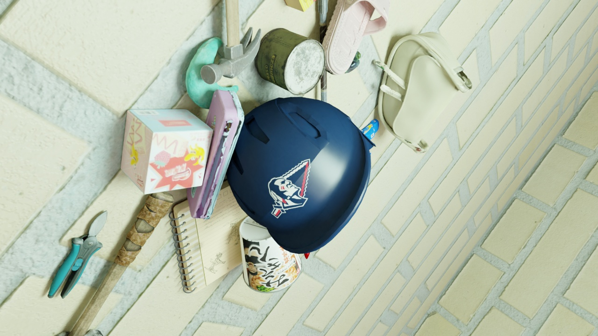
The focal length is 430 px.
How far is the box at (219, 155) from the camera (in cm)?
65.3
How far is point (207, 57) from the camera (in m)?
0.617
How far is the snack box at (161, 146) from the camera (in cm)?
60.7
